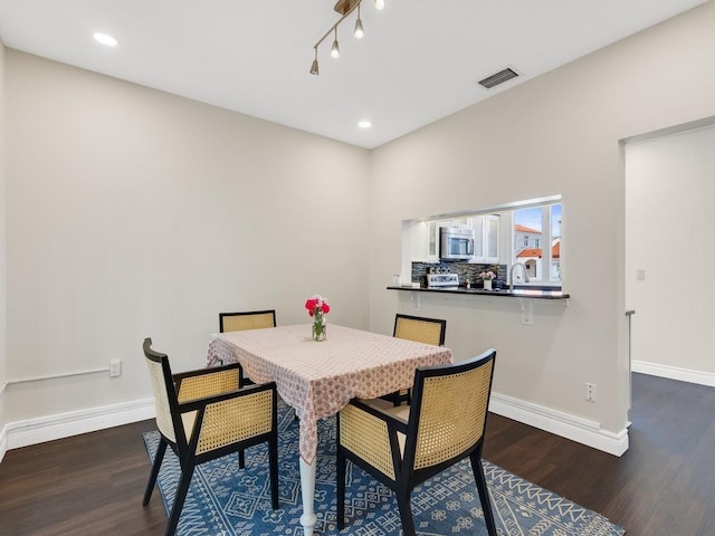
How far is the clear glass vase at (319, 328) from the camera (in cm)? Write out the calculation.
Edge pixels: (319, 315), (319, 341)
Real size ≈ 18.0 cm
Size in pixels = 341 - 315 = 26 px
Focal length ≈ 360 px
Depth = focal length · real size / size in pixels = 360 · 18.0 / 26 = 249.2 cm
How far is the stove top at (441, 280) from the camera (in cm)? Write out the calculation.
Edge pixels: (427, 280), (459, 279)
Real size ≈ 37.7 cm
Size in pixels = √((459 - 427)² + (280 - 279)²) = 32 px
Depth = focal length · real size / size in pixels = 360 · 37.7 / 32 = 424.1 cm
